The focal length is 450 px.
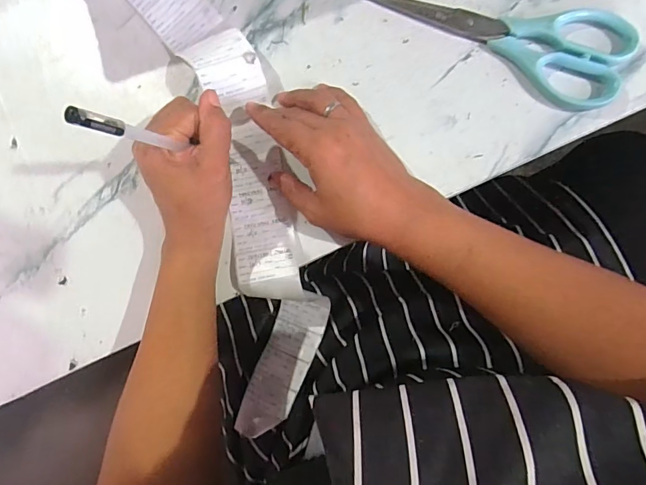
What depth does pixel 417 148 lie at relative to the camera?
1.162ft

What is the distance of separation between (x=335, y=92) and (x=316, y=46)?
0.154 ft

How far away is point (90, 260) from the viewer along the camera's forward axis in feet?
1.274

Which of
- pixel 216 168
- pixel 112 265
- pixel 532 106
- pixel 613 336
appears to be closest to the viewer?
pixel 613 336

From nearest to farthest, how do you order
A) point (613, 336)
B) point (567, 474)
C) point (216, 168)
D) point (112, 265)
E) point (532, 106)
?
point (567, 474) → point (613, 336) → point (216, 168) → point (532, 106) → point (112, 265)

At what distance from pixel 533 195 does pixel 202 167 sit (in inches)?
15.13

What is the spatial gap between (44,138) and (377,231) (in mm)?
310

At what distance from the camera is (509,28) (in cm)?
34.7

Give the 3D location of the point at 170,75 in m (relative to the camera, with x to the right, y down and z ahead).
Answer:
(-0.132, -0.144, 0.382)

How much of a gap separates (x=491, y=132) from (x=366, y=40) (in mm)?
124

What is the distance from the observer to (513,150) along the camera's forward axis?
1.154 ft

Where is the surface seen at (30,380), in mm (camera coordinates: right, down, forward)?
(-263, 123, 390)

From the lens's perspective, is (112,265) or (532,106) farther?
(112,265)

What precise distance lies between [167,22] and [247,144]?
12.6cm

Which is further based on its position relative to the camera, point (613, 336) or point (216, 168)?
point (216, 168)

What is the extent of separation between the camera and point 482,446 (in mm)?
199

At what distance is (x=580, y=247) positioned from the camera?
0.436 meters

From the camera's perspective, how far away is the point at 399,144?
0.357m

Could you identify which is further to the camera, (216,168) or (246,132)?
(246,132)

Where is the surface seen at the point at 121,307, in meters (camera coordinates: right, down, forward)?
(-0.176, 0.056, 0.384)

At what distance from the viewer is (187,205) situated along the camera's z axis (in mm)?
316

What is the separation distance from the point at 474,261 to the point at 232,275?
189 millimetres

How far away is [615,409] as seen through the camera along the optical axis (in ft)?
0.656
